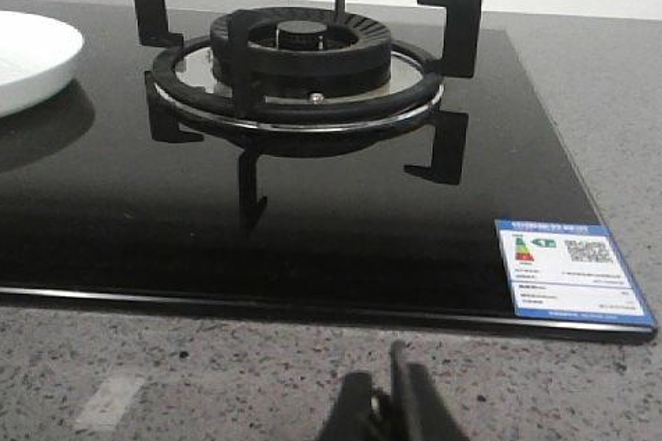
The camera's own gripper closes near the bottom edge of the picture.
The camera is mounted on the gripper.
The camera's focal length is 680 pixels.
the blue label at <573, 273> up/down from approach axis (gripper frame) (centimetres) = down: 3.2
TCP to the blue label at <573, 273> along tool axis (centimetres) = 13.5
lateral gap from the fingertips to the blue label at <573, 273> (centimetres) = right: 6.9
